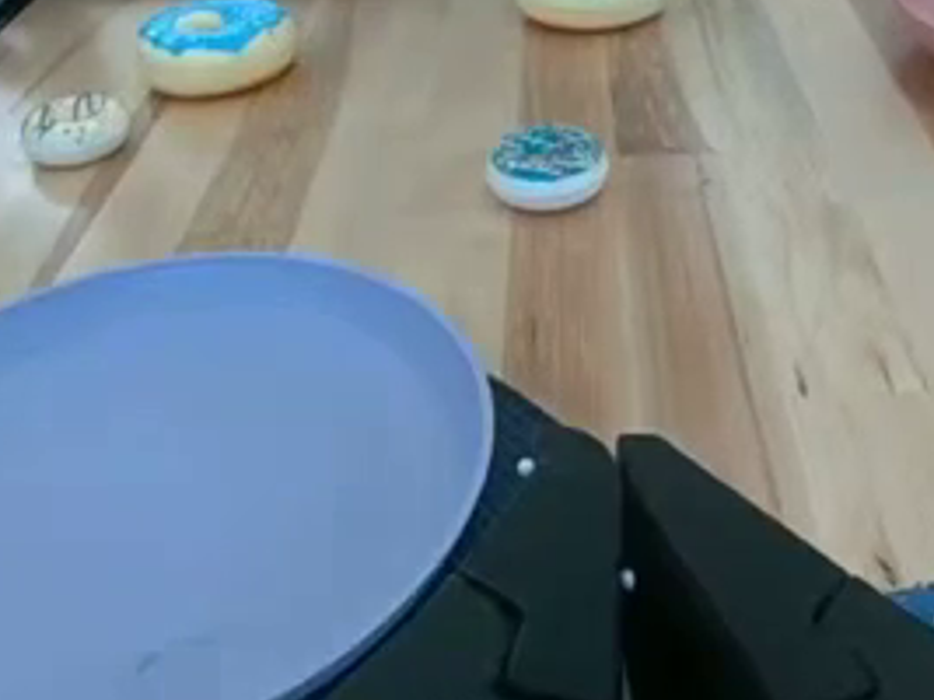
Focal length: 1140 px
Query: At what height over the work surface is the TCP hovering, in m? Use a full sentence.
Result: The fingertips are 0.153 m off the work surface.
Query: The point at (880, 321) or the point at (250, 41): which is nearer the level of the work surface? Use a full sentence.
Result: Of the point at (880, 321) and the point at (250, 41), the point at (880, 321) is lower.
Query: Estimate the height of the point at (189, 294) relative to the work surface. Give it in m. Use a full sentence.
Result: Measured up from the work surface, the point at (189, 294) is at 0.021 m.
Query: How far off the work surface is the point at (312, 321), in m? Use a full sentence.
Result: Relative to the work surface, the height of the point at (312, 321) is 0.016 m.
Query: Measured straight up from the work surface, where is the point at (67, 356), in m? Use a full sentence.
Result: Relative to the work surface, the height of the point at (67, 356) is 0.015 m.
